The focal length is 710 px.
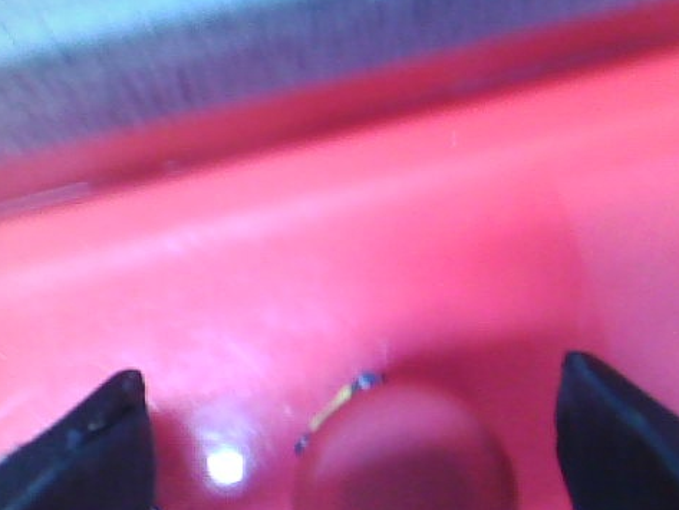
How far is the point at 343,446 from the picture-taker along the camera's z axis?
120 mm

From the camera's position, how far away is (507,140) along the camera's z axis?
0.205 metres

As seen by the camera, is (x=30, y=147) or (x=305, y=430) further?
(x=305, y=430)

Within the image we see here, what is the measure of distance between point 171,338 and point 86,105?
81mm

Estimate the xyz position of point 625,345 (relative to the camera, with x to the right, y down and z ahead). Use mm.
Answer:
(78, 25, 194)

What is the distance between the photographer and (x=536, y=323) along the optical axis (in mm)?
196

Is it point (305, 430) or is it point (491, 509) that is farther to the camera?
point (305, 430)

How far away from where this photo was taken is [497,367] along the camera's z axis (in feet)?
0.638

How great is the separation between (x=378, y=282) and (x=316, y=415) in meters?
0.040

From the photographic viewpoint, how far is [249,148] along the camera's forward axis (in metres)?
0.198

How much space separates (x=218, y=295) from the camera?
201 mm

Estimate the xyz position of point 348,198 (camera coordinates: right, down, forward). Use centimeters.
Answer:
(0.2, -1.6, 20.4)

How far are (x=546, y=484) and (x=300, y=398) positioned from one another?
68 millimetres

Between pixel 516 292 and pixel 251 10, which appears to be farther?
pixel 516 292

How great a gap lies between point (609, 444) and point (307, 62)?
88 mm

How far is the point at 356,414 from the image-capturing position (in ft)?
0.400

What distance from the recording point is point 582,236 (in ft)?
0.655

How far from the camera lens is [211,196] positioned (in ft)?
0.674

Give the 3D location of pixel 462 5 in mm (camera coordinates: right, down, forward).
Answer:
(24, -48, 133)

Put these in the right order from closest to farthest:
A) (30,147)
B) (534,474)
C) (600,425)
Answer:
1. (600,425)
2. (30,147)
3. (534,474)

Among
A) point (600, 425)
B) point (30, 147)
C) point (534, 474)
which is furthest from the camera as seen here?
point (534, 474)

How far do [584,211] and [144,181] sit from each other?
0.127 meters

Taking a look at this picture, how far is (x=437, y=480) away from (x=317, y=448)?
2.1cm
